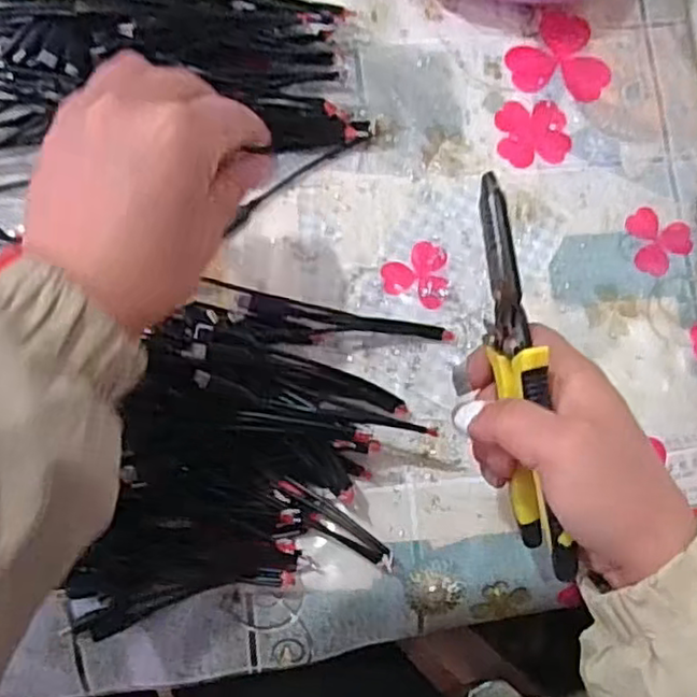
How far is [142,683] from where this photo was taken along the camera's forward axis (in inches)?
15.09

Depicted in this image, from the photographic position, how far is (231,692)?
44.7 centimetres

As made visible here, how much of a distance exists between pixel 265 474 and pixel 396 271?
144 millimetres

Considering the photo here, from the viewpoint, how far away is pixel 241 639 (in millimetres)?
386

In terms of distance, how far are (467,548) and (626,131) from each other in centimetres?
27.9

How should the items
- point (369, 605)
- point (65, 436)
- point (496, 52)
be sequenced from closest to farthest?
point (65, 436)
point (369, 605)
point (496, 52)

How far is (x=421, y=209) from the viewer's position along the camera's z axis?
1.517 ft

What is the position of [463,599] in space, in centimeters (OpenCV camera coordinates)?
(6.5, 14.4, 39.4)

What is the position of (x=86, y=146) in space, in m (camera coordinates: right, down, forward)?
(-0.096, -0.071, 0.305)

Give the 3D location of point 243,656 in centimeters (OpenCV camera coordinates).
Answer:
(-5.7, 17.0, 38.4)

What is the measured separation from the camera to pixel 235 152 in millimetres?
344

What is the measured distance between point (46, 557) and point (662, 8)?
48.5 cm

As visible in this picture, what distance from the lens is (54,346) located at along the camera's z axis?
0.903 feet

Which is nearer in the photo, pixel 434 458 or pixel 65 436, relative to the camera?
pixel 65 436

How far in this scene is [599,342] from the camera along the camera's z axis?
17.00 inches

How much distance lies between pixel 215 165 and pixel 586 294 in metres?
0.237

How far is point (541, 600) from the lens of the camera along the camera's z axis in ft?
1.292

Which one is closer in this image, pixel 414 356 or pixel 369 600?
pixel 369 600

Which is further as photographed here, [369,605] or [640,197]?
[640,197]

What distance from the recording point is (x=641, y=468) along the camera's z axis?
0.275 meters

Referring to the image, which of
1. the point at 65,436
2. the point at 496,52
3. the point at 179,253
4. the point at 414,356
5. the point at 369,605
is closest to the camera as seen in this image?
the point at 65,436

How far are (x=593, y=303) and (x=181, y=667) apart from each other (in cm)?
31.6

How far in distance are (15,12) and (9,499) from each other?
0.964 ft
